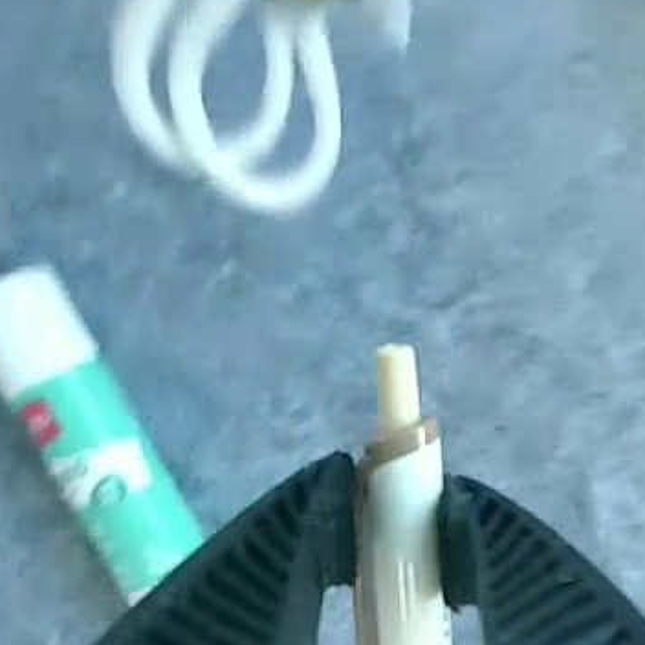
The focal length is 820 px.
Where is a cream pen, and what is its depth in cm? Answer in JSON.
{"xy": [407, 576], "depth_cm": 12.5}
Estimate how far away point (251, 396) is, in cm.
19.6
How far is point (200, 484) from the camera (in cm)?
19.2
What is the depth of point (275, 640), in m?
0.091
